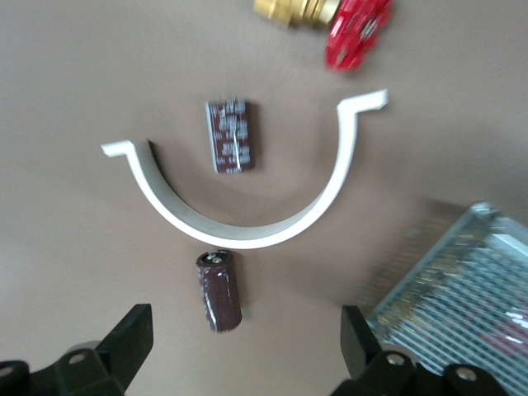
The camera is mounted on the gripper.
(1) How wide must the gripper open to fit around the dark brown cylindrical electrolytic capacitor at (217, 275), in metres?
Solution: 0.028 m
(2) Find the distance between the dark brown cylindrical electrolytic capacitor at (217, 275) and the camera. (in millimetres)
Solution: 251 mm
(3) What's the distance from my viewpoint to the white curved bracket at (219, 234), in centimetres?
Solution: 24.2 cm
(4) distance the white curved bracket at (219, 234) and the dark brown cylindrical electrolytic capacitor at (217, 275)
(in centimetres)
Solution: 3.4 cm
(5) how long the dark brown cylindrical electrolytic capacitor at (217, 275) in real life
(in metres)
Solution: 0.066 m
